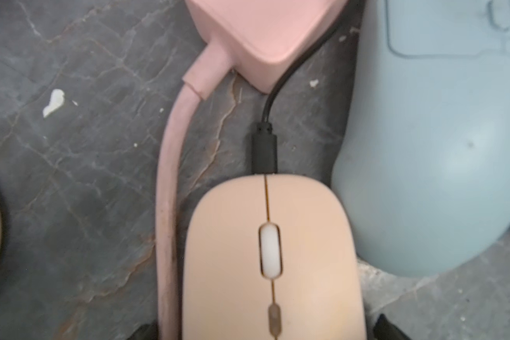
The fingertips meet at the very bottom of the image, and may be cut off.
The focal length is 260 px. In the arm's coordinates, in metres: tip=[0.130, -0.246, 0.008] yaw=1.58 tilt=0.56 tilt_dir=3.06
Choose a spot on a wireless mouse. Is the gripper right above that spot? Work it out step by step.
Wireless mouse: pixel (274, 295)
Spot straight below the gripper: (265, 335)
Offset right in the image: about 0.002 m
Offset up in the image: about 0.019 m
Image right, in the arm's axes = (cos(yaw), sin(yaw)) = (cos(1.58), sin(1.58)) = (-0.009, 1.000)
Image up, in the arm's axes = (-sin(yaw), cos(yaw)) = (-1.000, -0.009)
Move = offset right * image right + offset up * image up = 0.002 * (-0.009, 1.000) + 0.019 * (-1.000, -0.009) = (-0.019, 0.002) m
Target = tip + move = (0.130, -0.246) + (-0.019, 0.002) = (0.111, -0.244) m
Length of the move = sqrt((-0.019)^2 + 0.002^2) = 0.019 m
Lined up (within 0.02 m)? 0.019 < 0.02, so yes
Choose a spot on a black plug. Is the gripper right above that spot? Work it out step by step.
Black plug: pixel (264, 150)
Spot straight below the gripper: (265, 335)
Offset right in the image: about 0.001 m
Offset up in the image: about 0.064 m
Image right, in the arm's axes = (cos(yaw), sin(yaw)) = (cos(1.58), sin(1.58)) = (-0.009, 1.000)
Image up, in the arm's axes = (-sin(yaw), cos(yaw)) = (-1.000, -0.009)
Move = offset right * image right + offset up * image up = 0.001 * (-0.009, 1.000) + 0.064 * (-1.000, -0.009) = (-0.064, 0.000) m
Target = tip + move = (0.130, -0.246) + (-0.064, 0.000) = (0.066, -0.246) m
Length of the move = sqrt((-0.064)^2 + 0.000^2) = 0.064 m
Lined up (within 0.02 m)? 0.064 >= 0.02, so no
